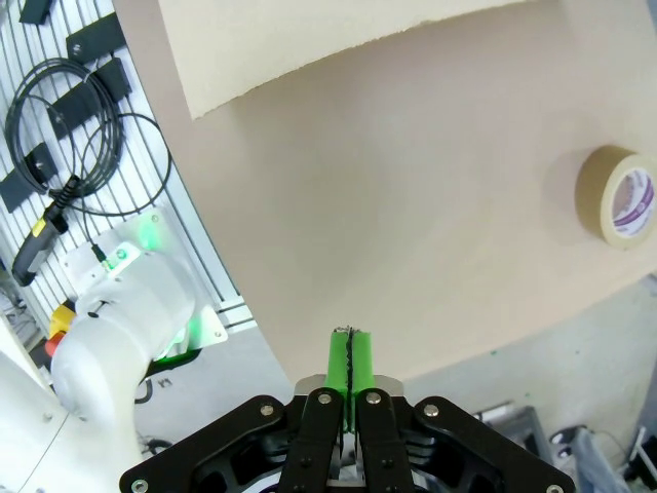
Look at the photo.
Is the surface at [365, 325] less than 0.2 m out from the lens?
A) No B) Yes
A
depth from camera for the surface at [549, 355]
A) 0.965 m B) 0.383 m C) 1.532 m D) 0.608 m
C
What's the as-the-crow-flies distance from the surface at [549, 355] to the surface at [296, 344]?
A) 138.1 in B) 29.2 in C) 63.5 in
C
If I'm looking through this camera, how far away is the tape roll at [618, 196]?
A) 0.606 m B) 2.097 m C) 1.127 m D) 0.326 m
D
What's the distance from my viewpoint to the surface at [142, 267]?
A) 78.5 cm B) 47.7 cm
B
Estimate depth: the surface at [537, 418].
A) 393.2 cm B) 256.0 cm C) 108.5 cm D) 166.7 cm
D
